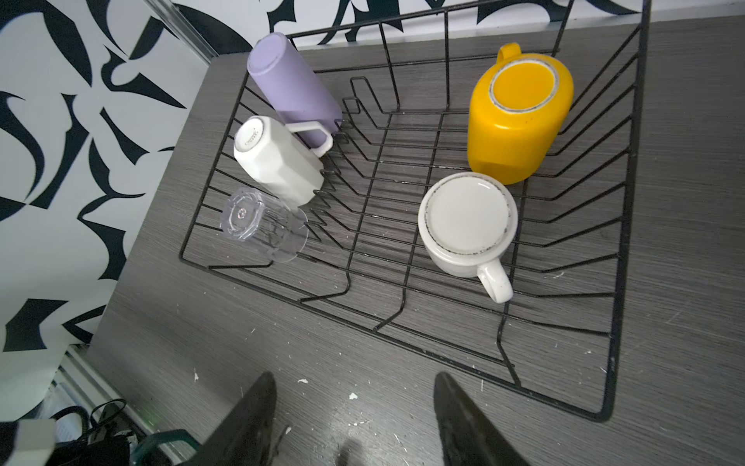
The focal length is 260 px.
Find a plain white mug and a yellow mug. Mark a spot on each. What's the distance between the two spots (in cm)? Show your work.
Plain white mug: pixel (469, 207), depth ≈ 22.9 cm
Yellow mug: pixel (524, 93), depth ≈ 22.1 cm
Difference in the image plane ≈ 10.0 cm
Depth difference = 22.9 - 22.1 = 0.8 cm
Straight-line distance = √(difference in the image plane² + depth difference²) = √(10.0² + 0.8²) = 10.0 cm
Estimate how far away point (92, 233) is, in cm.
55.0
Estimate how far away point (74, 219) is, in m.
0.521
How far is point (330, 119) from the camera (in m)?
0.375
